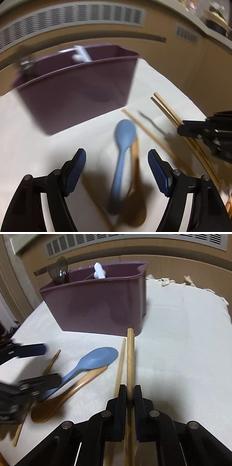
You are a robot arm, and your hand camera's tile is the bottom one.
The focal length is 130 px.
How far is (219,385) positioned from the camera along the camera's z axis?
129 millimetres

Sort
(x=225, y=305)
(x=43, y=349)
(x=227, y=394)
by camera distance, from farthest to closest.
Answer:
(x=225, y=305) → (x=43, y=349) → (x=227, y=394)

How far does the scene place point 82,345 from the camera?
22.1 centimetres

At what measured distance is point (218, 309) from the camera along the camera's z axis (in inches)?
8.75

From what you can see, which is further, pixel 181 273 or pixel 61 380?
pixel 181 273

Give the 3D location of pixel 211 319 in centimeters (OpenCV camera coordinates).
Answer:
(19.3, -6.5, 20.6)

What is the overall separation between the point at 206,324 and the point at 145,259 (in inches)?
9.37

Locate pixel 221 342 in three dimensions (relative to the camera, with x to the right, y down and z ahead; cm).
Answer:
(18.2, -1.6, 17.0)

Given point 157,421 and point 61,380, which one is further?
point 61,380

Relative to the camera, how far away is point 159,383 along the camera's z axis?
15.4cm

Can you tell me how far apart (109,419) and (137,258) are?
37.3 centimetres

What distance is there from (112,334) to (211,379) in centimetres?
17.5

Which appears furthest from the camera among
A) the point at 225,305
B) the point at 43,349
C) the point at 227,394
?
the point at 225,305

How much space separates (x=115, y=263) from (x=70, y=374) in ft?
0.656

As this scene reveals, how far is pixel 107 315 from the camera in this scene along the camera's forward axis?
19.3 centimetres

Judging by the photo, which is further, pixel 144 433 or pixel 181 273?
pixel 181 273

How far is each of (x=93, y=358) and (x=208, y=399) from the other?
167mm

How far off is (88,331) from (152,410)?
194mm

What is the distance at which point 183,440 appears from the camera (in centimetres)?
5.4

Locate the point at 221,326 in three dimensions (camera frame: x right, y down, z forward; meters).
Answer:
(0.209, -0.051, 0.192)

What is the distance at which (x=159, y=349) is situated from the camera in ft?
0.612

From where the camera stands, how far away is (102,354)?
0.601ft

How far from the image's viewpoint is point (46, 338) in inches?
10.16
